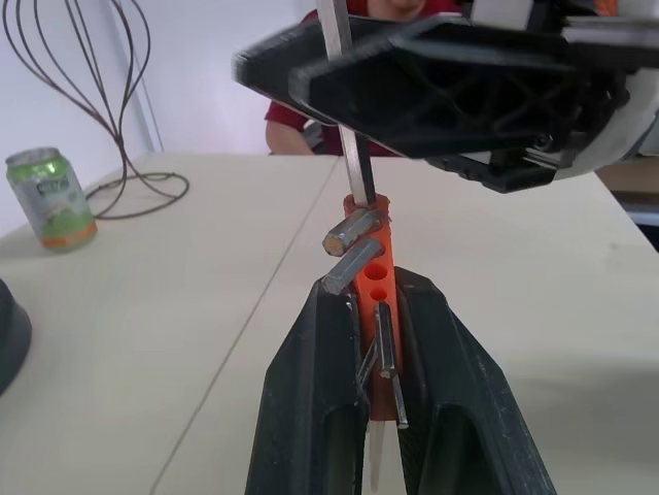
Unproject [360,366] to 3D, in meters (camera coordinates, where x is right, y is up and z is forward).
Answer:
(0.005, -0.018, 0.064)

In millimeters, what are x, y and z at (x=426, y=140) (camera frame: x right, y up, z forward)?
(21, 24, 88)

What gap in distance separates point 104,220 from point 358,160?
56.1 centimetres

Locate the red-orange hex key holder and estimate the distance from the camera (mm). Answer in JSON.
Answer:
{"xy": [376, 268], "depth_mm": 84}

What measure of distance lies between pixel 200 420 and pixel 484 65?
27.9cm

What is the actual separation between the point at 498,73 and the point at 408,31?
0.024 m

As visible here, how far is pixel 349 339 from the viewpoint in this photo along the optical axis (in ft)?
0.221

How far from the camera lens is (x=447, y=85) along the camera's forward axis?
0.082 meters

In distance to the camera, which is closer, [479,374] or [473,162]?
[479,374]

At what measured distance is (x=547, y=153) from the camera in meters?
0.107

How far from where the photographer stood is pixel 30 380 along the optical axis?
321mm

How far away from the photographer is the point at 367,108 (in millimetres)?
77

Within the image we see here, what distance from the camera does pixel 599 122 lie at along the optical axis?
0.352 ft

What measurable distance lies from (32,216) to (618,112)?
0.542 m

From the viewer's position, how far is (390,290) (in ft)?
0.263

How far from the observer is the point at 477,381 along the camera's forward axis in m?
0.062

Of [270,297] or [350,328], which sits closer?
[350,328]

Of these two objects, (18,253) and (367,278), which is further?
(18,253)
